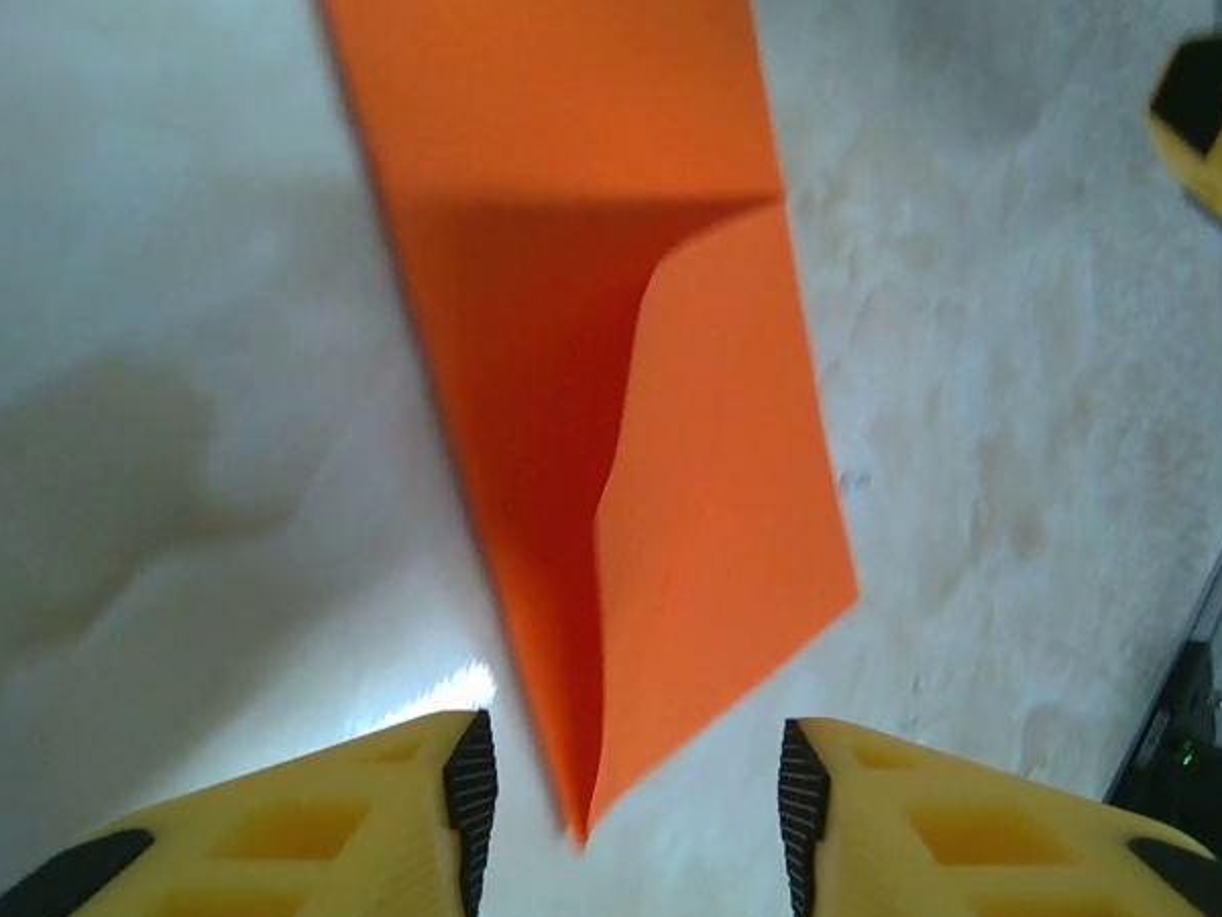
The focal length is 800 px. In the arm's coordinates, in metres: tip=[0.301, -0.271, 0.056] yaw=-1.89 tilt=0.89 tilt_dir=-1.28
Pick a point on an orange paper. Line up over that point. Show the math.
Orange paper: pixel (561, 119)
Going straight down, the gripper lands at: (446, 684)
Error right in the picture ~ 0.019 m
Error up in the picture ~ 0.093 m
Picture right, in the arm's axes = (cos(yaw), sin(yaw)) = (cos(-1.89), sin(-1.89)) = (-0.314, -0.949)
Picture up, in the arm's axes = (-sin(yaw), cos(yaw)) = (0.949, -0.314)
Move = error right * picture right + error up * picture up = 0.019 * (-0.314, -0.949) + 0.093 * (0.949, -0.314) = (0.082, -0.047) m
Target = tip + move = (0.301, -0.271) + (0.082, -0.047) = (0.383, -0.318) m
Distance to move = sqrt(0.082**2 + (-0.047)**2) = 0.095 m
Lined up before the move (within 0.02 m)? 0.095 >= 0.02, so no
